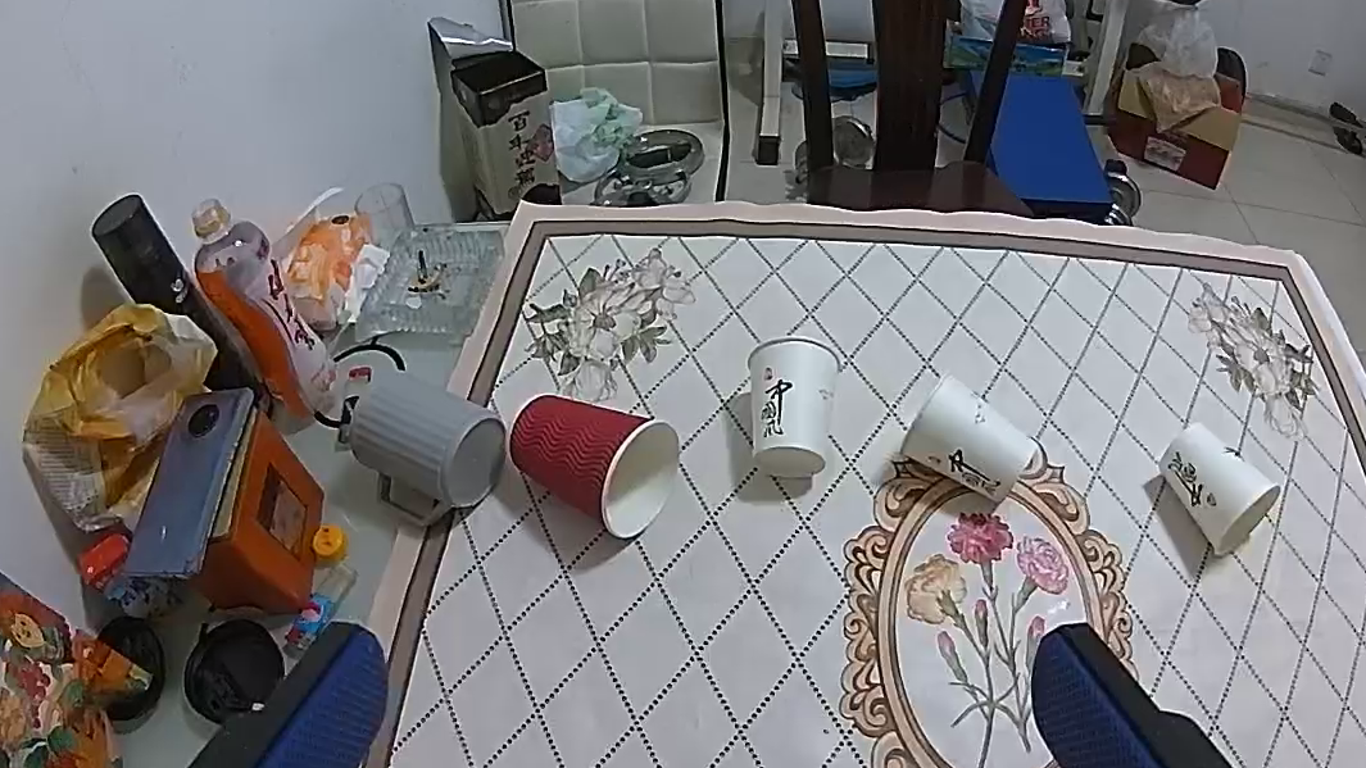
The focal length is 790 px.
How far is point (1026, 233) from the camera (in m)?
0.754
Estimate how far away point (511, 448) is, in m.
0.574
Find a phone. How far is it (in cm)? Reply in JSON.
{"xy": [199, 504], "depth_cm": 45.5}
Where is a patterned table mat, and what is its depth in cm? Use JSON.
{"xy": [699, 684], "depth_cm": 49.6}
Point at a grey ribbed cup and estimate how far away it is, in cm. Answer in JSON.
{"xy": [426, 442], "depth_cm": 54.3}
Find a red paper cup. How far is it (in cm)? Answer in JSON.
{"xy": [593, 462], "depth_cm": 52.2}
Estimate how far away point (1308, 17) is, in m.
1.891
